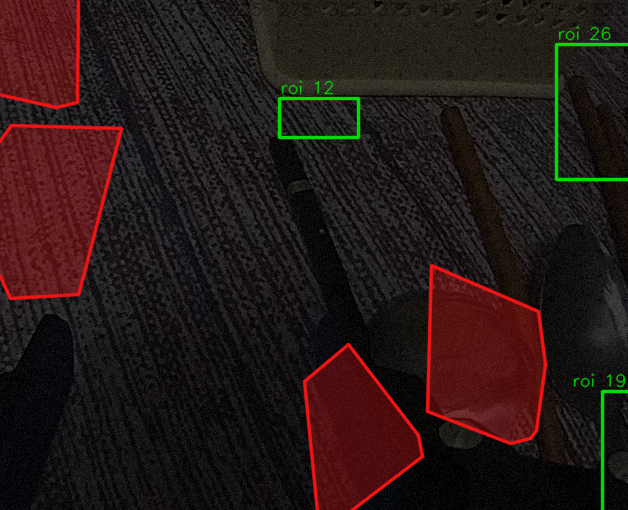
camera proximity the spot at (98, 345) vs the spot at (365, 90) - the spot at (98, 345)
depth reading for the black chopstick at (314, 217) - 7.1 inches
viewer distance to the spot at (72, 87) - 7.6 inches
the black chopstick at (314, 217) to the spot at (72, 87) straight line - 4.0 inches
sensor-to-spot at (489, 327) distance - 6.7 inches
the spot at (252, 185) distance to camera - 7.3 inches
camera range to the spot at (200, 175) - 7.2 inches
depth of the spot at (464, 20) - 7.6 inches
